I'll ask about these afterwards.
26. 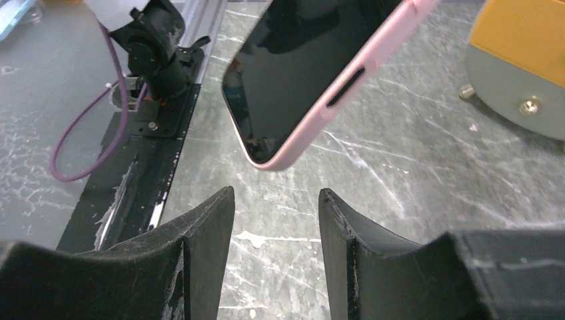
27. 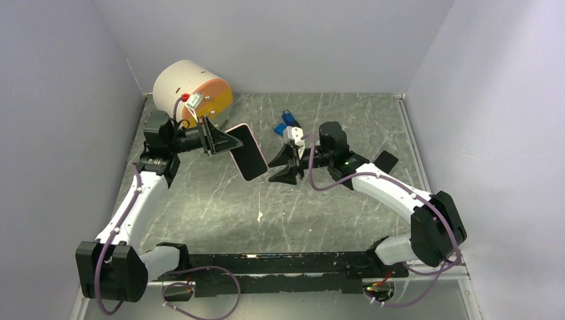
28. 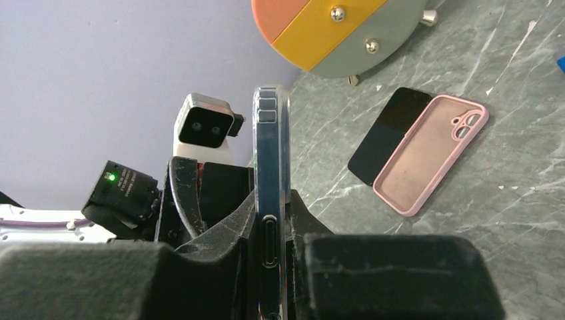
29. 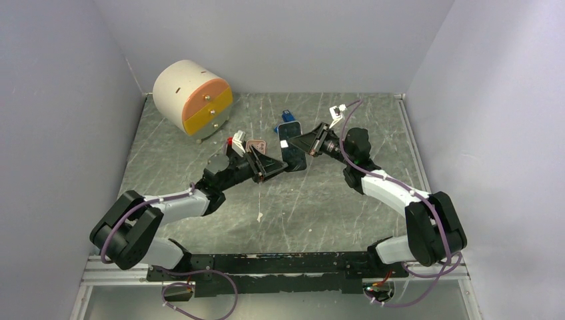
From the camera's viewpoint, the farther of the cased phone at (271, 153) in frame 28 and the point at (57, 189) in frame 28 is the point at (57, 189) in frame 28.
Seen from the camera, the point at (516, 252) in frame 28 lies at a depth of 24.8 centimetres.
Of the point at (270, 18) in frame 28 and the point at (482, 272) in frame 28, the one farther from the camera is the point at (270, 18) in frame 28.
